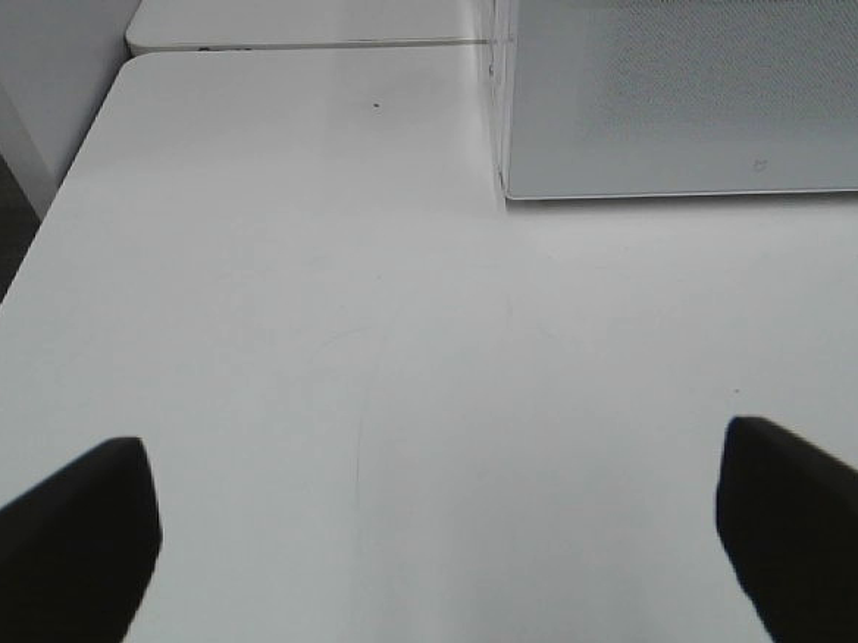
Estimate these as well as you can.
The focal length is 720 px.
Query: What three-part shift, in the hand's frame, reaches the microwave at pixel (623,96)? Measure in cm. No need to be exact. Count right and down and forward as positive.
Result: +12, -4, +38
